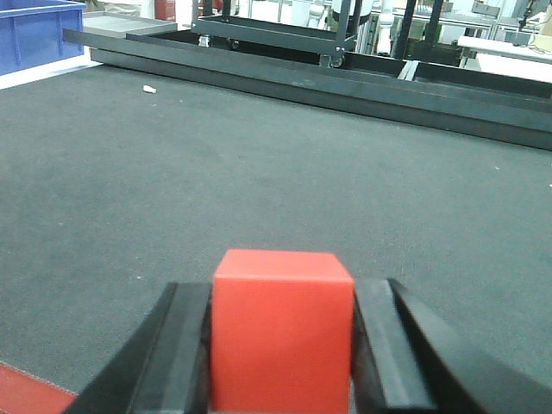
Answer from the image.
(1) what is distance of the magnetic block at (282, 331) to the camera
(in centimeters) Just the number.
Solution: 10.5
(2) Next, the distance between the magnetic block at (282, 331) and the surface at (134, 231). (in centimeters) Just the number.
Solution: 47.1
(3) Where along the depth axis is the surface at (192, 70), counting from the camera (centimeters)? Just the number.
Solution: 114.3
(4) Measure how far the surface at (170, 305) and the surface at (78, 345) are from each other. (in centimeters) Just the number.
Solution: 33.5
(5) Measure the surface at (192, 70) to the surface at (342, 390), straight line. (in centimeters) Just the number.
Solution: 112.8
(6) Work out whether the surface at (197, 328) or the surface at (78, 345) is the more distant one.
Solution: surface at (78, 345)
(7) Distance from camera to the surface at (342, 390): does it exceed 7 centimeters? True or false?
Solution: true
